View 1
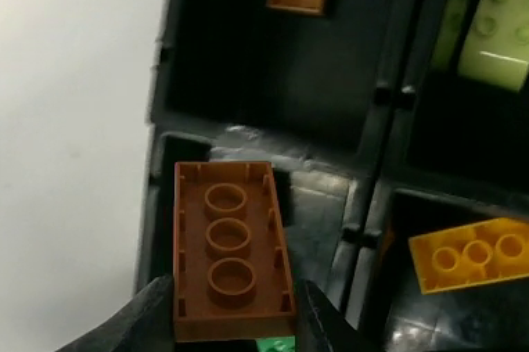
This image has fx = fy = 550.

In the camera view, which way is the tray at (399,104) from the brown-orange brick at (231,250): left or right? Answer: Right.
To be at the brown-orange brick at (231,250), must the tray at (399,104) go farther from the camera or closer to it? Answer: Closer.
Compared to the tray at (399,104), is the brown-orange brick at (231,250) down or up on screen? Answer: Down.
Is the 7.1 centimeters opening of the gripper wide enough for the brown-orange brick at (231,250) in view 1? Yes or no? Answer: Yes.
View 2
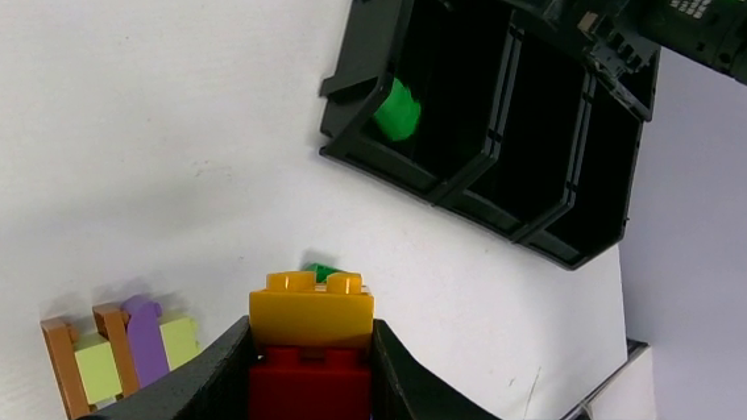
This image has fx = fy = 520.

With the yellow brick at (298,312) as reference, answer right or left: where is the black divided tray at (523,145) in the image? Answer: Right.
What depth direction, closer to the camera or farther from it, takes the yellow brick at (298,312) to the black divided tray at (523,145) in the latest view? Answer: Farther.
